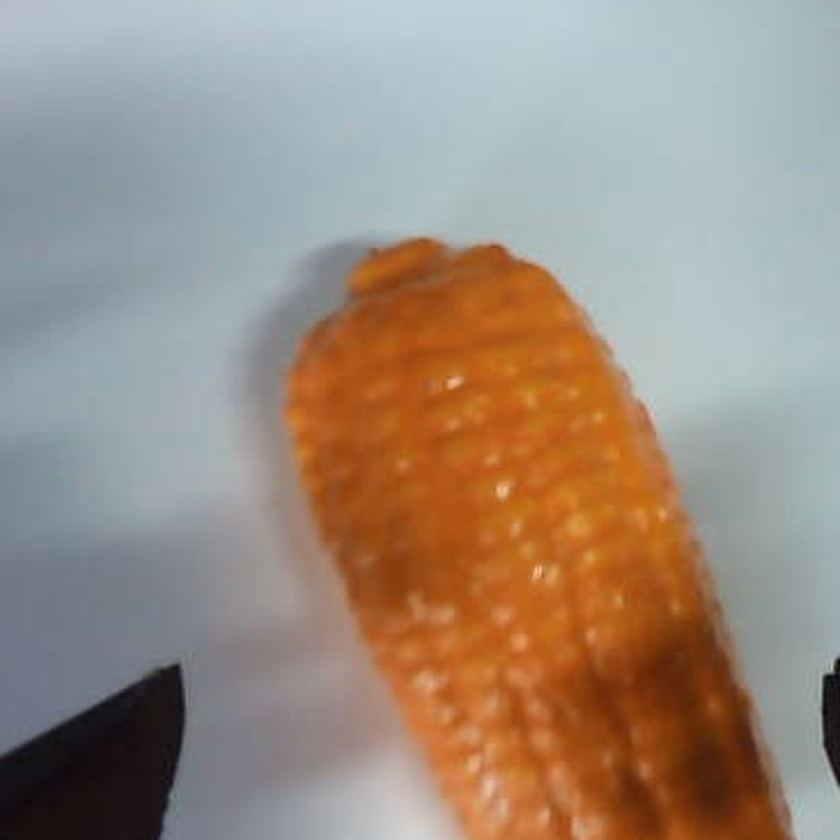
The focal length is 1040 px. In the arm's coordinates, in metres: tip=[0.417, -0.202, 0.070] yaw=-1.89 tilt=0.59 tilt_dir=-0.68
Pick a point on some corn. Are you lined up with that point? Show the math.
Corn: pixel (540, 671)
Where the gripper would land: (508, 698)
Offset right in the image ≈ 0.003 m
Offset up in the image ≈ 0.003 m
Image right, in the arm's axes = (cos(yaw), sin(yaw)) = (cos(-1.89), sin(-1.89)) = (-0.314, -0.949)
Image up, in the arm's axes = (-sin(yaw), cos(yaw)) = (0.949, -0.314)
Move = offset right * image right + offset up * image up = 0.003 * (-0.314, -0.949) + 0.003 * (0.949, -0.314) = (0.002, -0.004) m
Goal = tip + move = (0.417, -0.202) + (0.002, -0.004) = (0.419, -0.206) m
Length of the move = sqrt(0.002^2 + (-0.004)^2) = 0.004 m
Lined up (within 0.02 m)? 0.004 < 0.02, so yes
